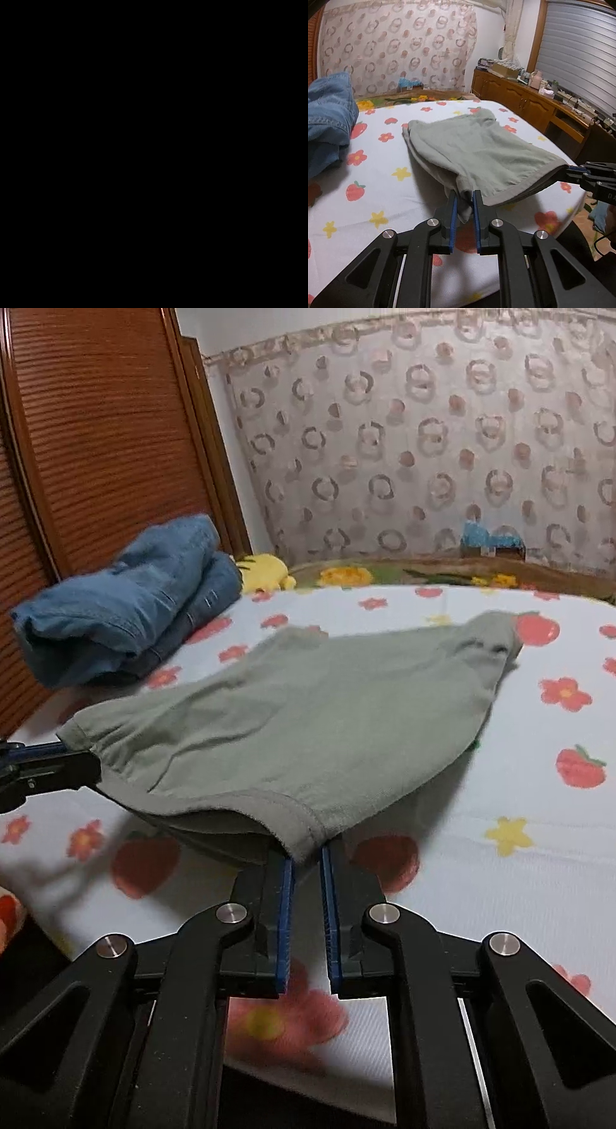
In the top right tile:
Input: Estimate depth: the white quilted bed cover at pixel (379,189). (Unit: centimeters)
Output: 17.8
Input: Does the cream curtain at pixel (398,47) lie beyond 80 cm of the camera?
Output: Yes.
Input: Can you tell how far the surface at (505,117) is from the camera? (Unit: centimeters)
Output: 44.1
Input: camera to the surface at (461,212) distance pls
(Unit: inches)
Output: 4.6
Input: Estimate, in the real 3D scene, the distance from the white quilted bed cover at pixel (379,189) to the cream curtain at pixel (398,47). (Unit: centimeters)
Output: 201.0
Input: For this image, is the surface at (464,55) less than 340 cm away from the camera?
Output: Yes.
